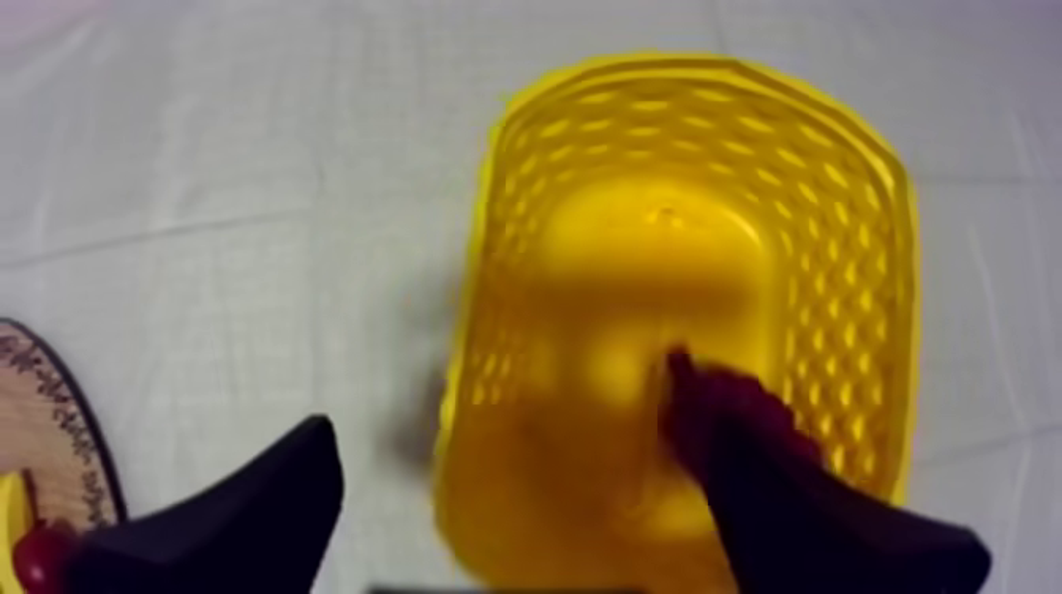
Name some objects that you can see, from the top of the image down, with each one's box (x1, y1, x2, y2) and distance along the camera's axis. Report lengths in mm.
yellow plastic basket: [435, 55, 918, 592]; 311 mm
round wooden board: [0, 319, 126, 531]; 283 mm

